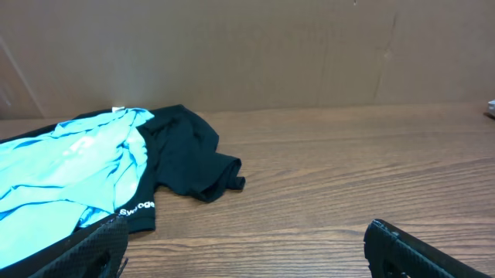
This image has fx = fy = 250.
Question: Is the blue shirt @ (73, 168) leftward or rightward of the gripper?
Answer: Left

